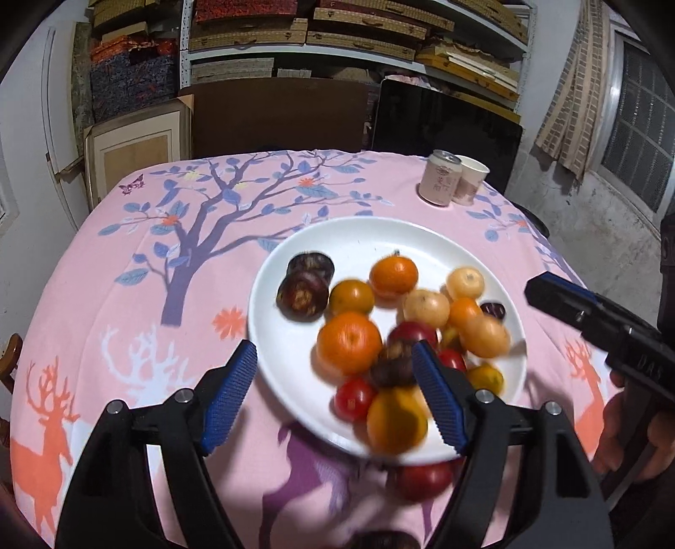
Please give distance of the pink tree-and-deer printed tablecloth near <126, 295> from the blurred dark purple mangosteen near <390, 362>. I need it in inches. Return JSON.
Answer: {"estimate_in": 10.4}
Please give distance of the surface at <146, 165> from the white round ceramic plate near <295, 253>. I need it in inches. Return JSON.
Answer: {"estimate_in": 46.0}
Please give distance of the surface at <427, 281> from the surface at <423, 305>. I need it in inches. Return JSON.
Answer: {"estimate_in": 3.2}
